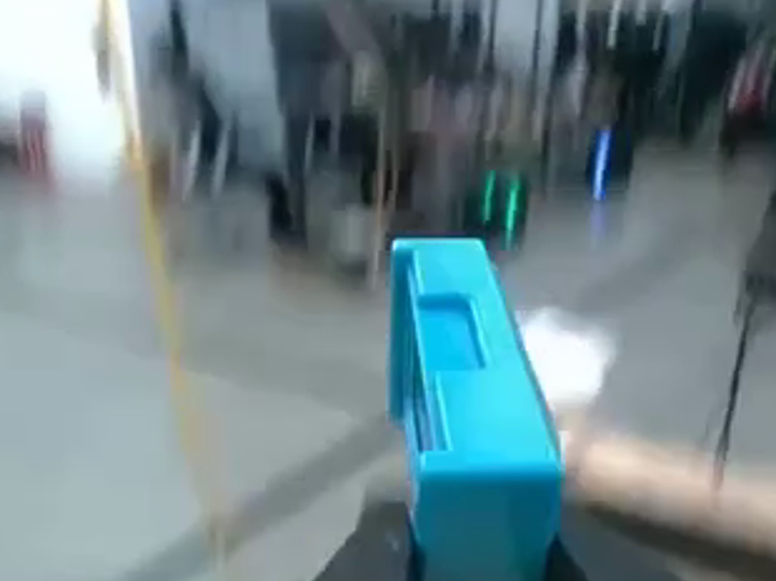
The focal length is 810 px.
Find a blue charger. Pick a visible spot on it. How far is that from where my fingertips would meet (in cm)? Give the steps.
Where the fingertips would meet: at (467, 531), depth ≈ 11.0 cm
Blue charger: at (471, 414), depth ≈ 9.7 cm
Forward = object depth - fingertip depth = 9.7 - 11.0 = -1.3 cm
Right of the fingertips ≈ -0.1 cm
Down from the fingertips ≈ -1.6 cm
Distance = √(forward² + right² + down²) = √((-1.3)² + (-0.1)² + (-1.6)²) = 2.1 cm
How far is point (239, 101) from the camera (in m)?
4.70
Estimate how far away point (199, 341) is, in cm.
351.3
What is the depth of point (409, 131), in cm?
452.2
